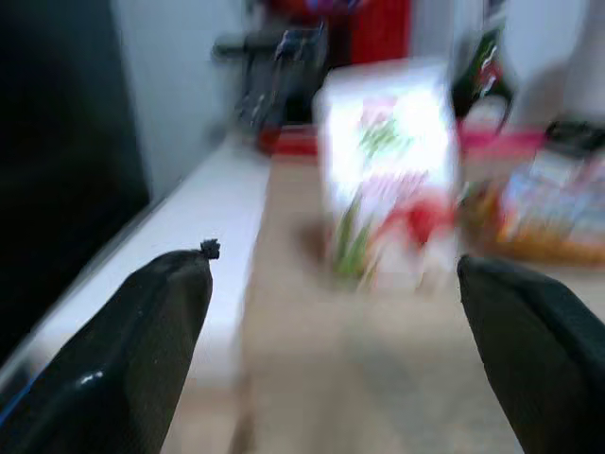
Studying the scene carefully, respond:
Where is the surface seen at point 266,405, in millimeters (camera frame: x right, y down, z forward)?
(-22, 96, 211)

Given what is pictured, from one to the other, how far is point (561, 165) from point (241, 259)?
23.4cm

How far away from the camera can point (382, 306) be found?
0.680ft

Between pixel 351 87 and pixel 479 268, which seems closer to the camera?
pixel 479 268

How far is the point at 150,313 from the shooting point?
0.067 meters

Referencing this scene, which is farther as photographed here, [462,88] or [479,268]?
[462,88]

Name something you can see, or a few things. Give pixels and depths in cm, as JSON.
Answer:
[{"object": "carton", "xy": [392, 170], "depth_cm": 20.7}]

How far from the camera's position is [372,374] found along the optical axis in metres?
0.201

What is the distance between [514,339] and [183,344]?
0.068 m

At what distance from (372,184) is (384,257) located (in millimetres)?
43

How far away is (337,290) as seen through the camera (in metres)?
0.220

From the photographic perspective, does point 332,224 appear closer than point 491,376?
No

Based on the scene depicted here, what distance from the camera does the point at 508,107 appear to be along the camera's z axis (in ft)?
2.036

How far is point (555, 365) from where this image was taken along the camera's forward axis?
0.210ft

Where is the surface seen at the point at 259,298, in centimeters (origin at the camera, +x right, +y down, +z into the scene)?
(-2.6, 3.9, 21.9)

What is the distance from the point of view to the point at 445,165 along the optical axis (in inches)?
7.94

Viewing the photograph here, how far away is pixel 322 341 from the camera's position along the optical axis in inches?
7.72

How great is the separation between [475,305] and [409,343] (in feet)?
0.366
